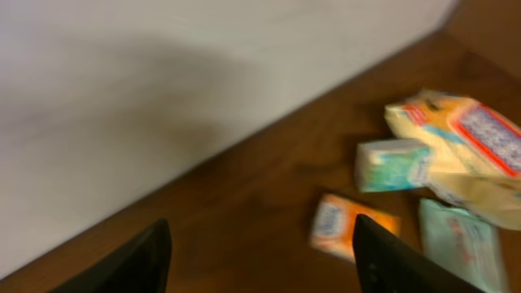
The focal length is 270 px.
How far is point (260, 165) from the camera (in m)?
0.32
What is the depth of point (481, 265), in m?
0.23
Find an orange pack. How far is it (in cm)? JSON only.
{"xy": [339, 211], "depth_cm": 26.3}
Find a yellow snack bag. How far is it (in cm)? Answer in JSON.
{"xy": [470, 135], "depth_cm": 28.7}
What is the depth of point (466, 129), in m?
0.29
